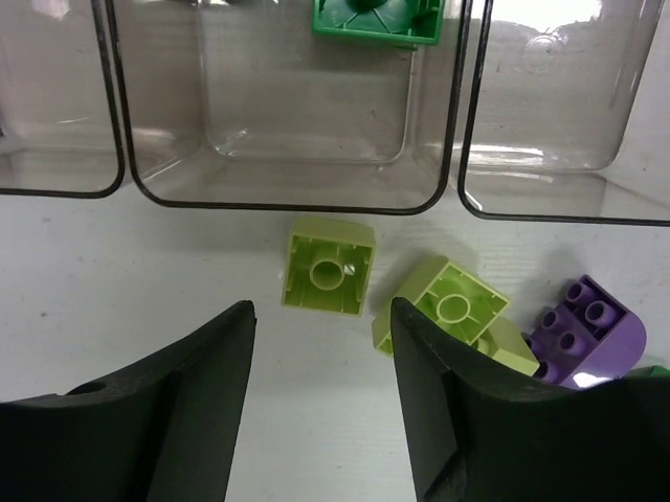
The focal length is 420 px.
Check this for me: is the yellow-green lego at <331, 251> narrower than 0.01 metres?
A. No B. Yes
A
Is the purple lego at <587, 342> positioned on the right or on the left of the yellow-green lego at <331, 251>, as seen in the image?
A. right B. left
A
which way does the purple lego at <587, 342> move in the image to get to the yellow-green lego at <331, 251>, up or down?
A. up B. down
A
